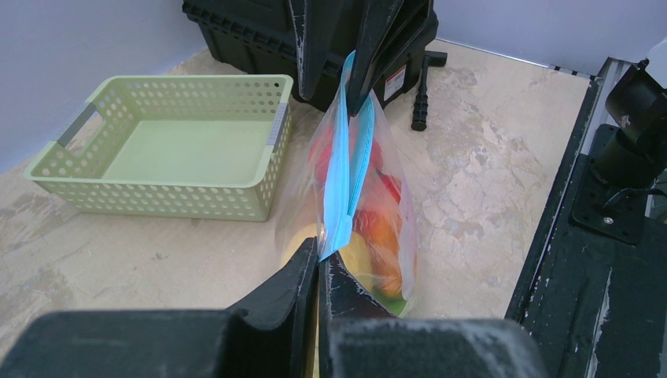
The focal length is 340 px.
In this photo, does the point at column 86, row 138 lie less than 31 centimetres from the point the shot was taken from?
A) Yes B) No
B

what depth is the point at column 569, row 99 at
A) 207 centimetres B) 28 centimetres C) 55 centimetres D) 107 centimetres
C

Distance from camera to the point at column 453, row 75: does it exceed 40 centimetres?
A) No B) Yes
B

